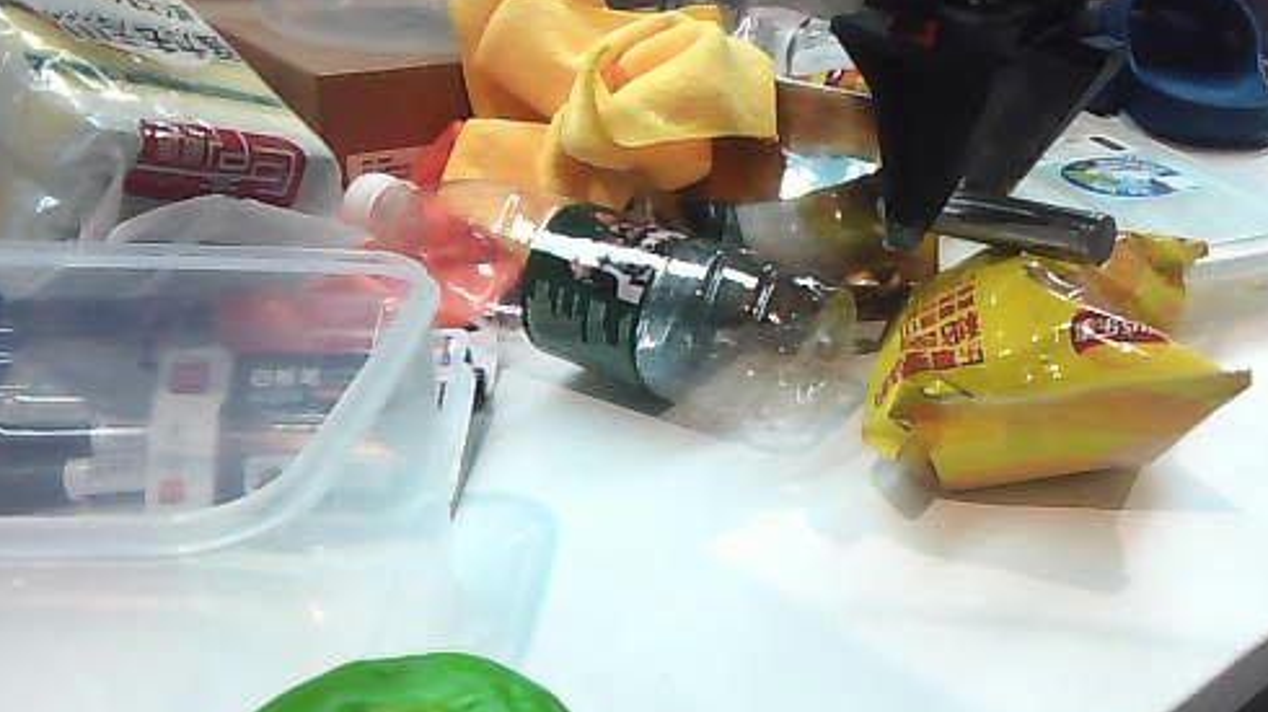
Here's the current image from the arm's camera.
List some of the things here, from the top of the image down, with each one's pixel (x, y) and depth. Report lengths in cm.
white plastic lid: [358, 200], 46.6 cm
yellow snack bag: [1142, 280], 46.8 cm
clear plastic bottle: [725, 335], 44.3 cm
yellow snack bag: [1000, 368], 38.2 cm

